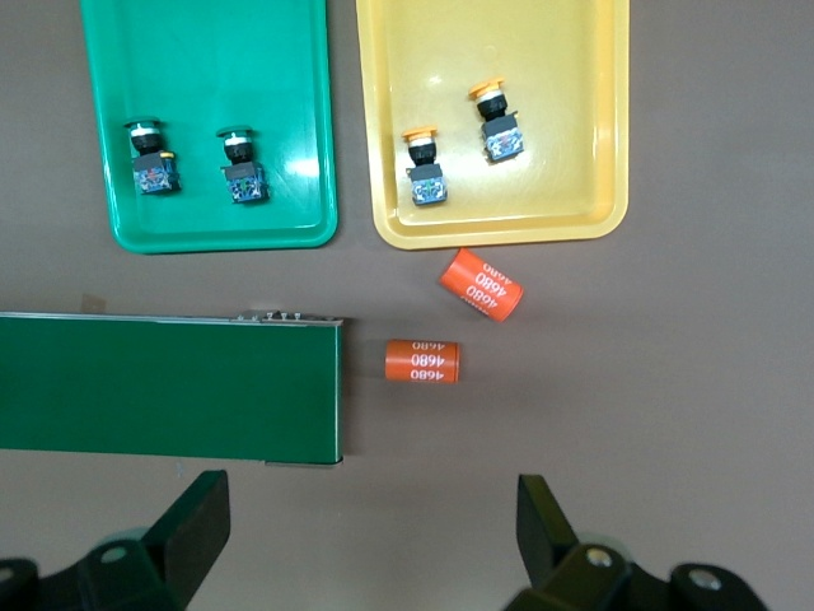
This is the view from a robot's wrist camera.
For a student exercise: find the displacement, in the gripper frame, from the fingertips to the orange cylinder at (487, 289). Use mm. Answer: 95 to the right; 37 up; 359 forward
